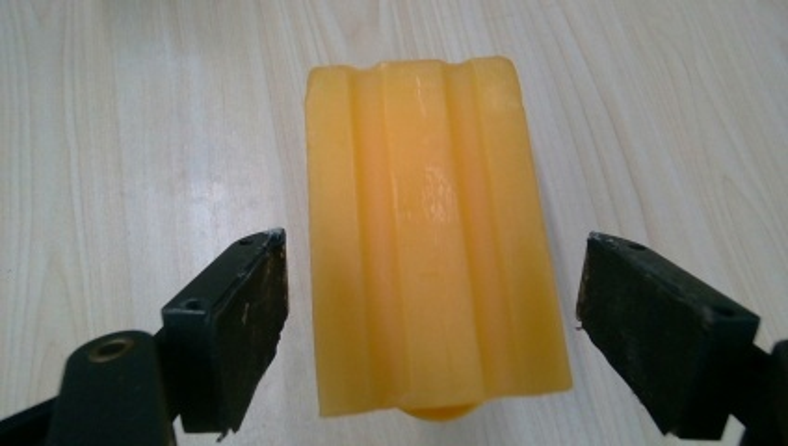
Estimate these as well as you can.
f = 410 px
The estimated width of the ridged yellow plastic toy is 7.0 cm.
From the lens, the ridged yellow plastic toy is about 11.9 cm away.
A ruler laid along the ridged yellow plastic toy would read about 12.0 cm.
